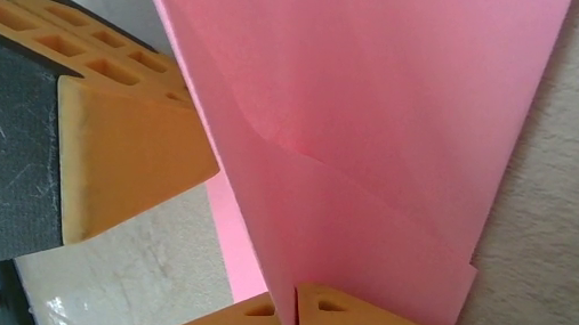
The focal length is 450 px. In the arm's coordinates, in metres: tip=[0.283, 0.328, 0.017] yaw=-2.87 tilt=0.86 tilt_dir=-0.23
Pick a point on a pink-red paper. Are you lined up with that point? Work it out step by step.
Pink-red paper: pixel (362, 23)
Going straight down, the gripper lands at: (320, 295)
Error right in the image: about 0.014 m
Error up in the image: about 0.056 m
Image right, in the arm's axes = (cos(yaw), sin(yaw)) = (cos(-2.87), sin(-2.87)) = (-0.963, -0.268)
Image up, in the arm's axes = (-sin(yaw), cos(yaw)) = (0.268, -0.963)
Move = error right * image right + error up * image up = 0.014 * (-0.963, -0.268) + 0.056 * (0.268, -0.963) = (0.002, -0.058) m
Goal = tip + move = (0.283, 0.328) + (0.002, -0.058) = (0.285, 0.270) m
Distance to move = sqrt(0.002^2 + (-0.058)^2) = 0.058 m
Lined up (within 0.02 m)? 0.058 >= 0.02, so no
